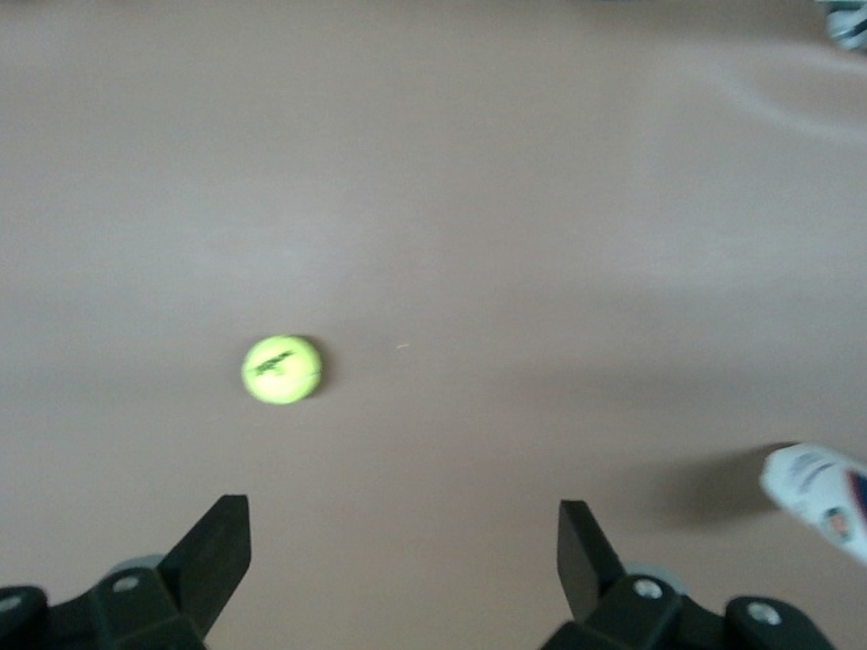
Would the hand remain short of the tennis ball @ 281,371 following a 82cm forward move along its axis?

No.

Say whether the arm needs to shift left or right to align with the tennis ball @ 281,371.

left

